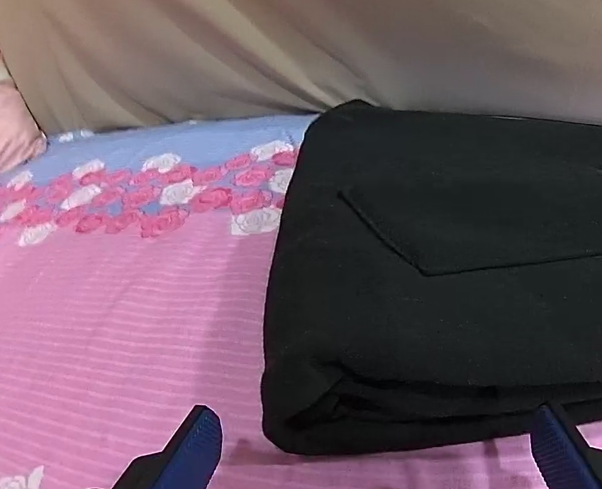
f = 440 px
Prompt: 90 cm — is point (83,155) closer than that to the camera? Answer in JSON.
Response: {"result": true}

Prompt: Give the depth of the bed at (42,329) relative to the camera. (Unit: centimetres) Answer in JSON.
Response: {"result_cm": 22.6}

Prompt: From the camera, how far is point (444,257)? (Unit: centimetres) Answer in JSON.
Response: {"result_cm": 14.8}

